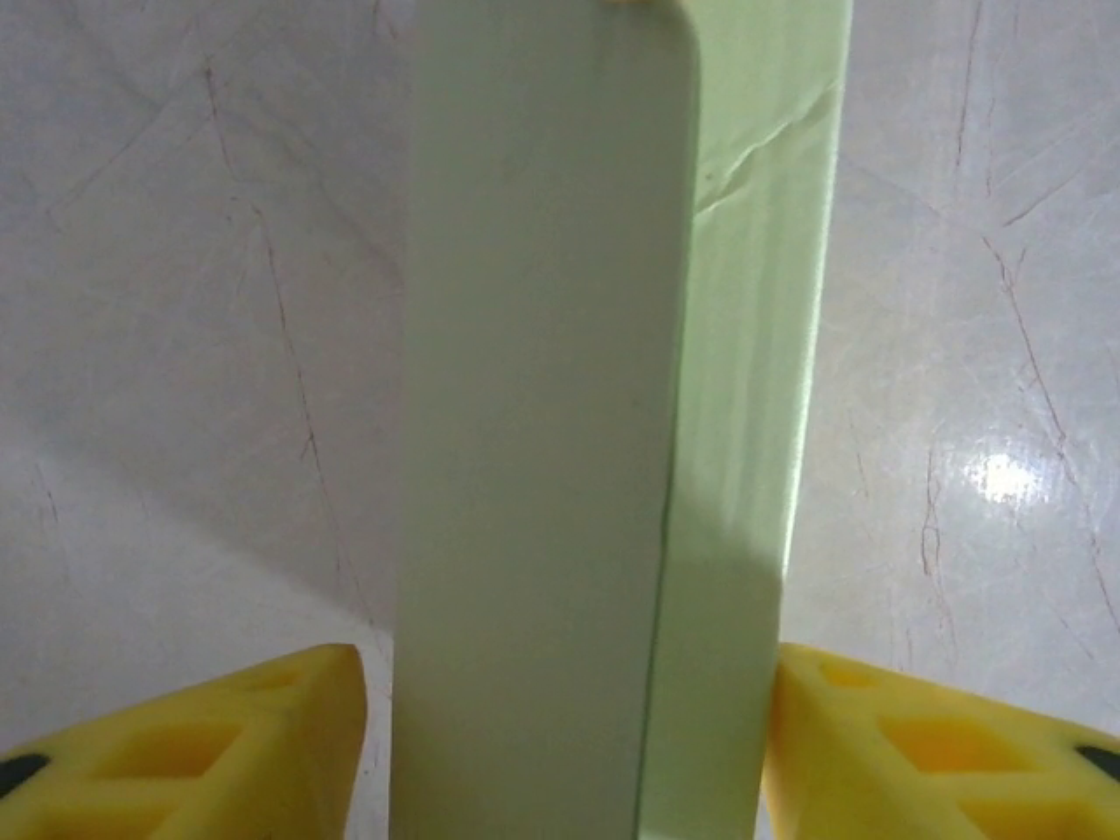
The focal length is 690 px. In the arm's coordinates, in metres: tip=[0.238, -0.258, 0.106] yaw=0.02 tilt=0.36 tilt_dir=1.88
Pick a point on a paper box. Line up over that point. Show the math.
Paper box: at (543, 438)
Spot straight below the gripper: (555, 682)
Gap right in the image: about 0.000 m
Gap up in the image: about 0.035 m
Image right, in the arm's axes = (cos(yaw), sin(yaw)) = (cos(0.02), sin(0.02)) = (1.000, 0.020)
Image up, in the arm's axes = (-sin(yaw), cos(yaw)) = (-0.020, 1.000)
Move = gap right * image right + gap up * image up = 0.000 * (1.000, 0.020) + 0.035 * (-0.020, 1.000) = (-0.001, 0.035) m
Goal = tip + move = (0.238, -0.258) + (-0.001, 0.035) = (0.237, -0.223) m
Length of the move = sqrt((-0.001)^2 + 0.035^2) = 0.035 m
Lined up to begin with (within 0.02 m)? 0.035 >= 0.02, so no
